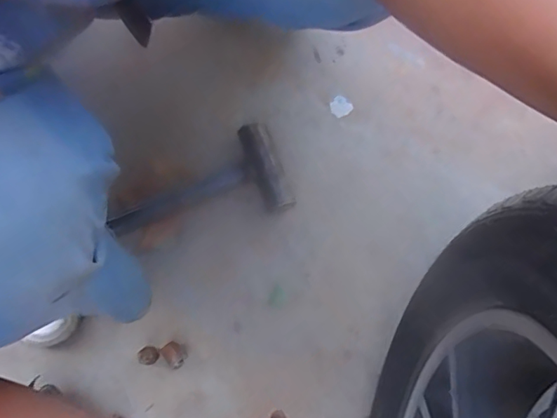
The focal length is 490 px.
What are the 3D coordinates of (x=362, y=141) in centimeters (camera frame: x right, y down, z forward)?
(11.4, -9.2, 67.1)

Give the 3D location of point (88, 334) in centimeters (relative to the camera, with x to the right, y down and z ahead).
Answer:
(-22.8, 15.1, 59.4)

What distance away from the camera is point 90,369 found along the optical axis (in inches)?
22.92

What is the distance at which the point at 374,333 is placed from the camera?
60.9 centimetres

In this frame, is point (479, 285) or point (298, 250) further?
point (298, 250)

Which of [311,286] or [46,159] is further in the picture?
[311,286]

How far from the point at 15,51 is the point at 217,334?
421 mm

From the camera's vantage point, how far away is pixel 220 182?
649 mm

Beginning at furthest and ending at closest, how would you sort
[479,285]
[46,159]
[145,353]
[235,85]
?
[235,85]
[145,353]
[479,285]
[46,159]

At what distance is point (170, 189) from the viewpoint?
2.077ft

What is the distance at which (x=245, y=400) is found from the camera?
1.887 ft

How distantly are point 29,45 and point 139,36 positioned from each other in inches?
9.17

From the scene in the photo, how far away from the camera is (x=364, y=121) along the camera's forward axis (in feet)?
2.22

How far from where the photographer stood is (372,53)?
0.71 meters

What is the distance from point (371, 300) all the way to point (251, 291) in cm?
15.2

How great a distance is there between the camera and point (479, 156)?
66.5 centimetres

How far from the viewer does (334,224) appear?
2.149 feet

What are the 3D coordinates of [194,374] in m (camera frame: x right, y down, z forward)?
(-0.100, 0.198, 0.592)

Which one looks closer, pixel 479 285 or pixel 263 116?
pixel 479 285

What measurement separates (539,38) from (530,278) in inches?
5.07

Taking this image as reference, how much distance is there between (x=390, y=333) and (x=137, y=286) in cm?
30.9

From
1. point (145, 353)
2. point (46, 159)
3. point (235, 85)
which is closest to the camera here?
point (46, 159)

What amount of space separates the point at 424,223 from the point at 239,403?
32.2 cm
